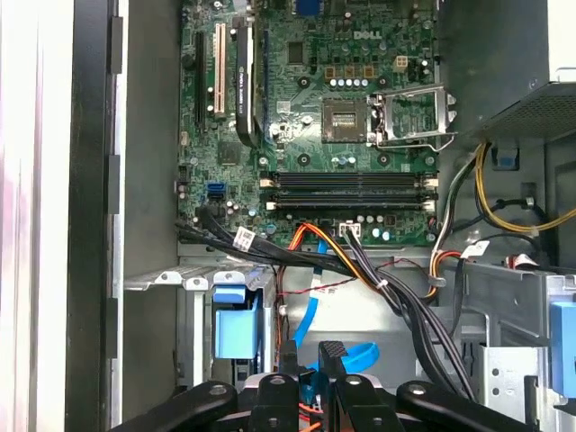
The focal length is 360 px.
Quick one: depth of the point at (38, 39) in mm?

374 mm

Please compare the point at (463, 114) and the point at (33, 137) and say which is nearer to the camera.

the point at (463, 114)

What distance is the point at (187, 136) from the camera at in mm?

340 mm

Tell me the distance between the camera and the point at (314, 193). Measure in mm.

332 mm

